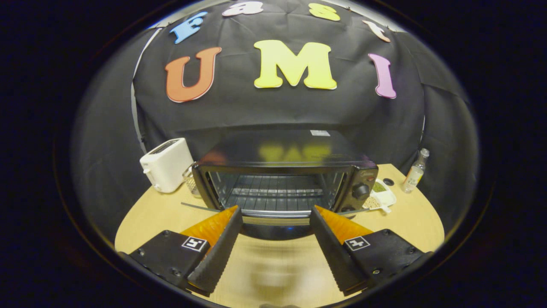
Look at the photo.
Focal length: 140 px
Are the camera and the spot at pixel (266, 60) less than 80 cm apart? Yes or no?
yes

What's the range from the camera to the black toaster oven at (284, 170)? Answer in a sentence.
In camera coordinates, the black toaster oven at (284, 170) has a depth of 20.3 cm.

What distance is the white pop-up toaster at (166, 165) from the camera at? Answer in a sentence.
The white pop-up toaster at (166, 165) lies at roughly 36.0 cm from the camera.

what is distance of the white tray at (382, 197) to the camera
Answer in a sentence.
Along the camera's viewing axis, the white tray at (382, 197) is 32.4 cm out.

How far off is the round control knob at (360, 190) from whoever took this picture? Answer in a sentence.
The estimated depth of the round control knob at (360, 190) from the camera is 20.5 cm.

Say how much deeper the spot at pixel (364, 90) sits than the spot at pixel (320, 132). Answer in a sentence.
The camera's distance to the spot at pixel (364, 90) is greater than its distance to the spot at pixel (320, 132) by 9.3 cm.

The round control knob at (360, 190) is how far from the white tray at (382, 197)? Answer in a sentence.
The estimated distance from the round control knob at (360, 190) to the white tray at (382, 197) is 24.0 cm.

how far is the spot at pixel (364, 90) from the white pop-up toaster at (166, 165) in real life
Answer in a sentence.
As the crow flies, the white pop-up toaster at (166, 165) to the spot at pixel (364, 90) is 90.0 cm.

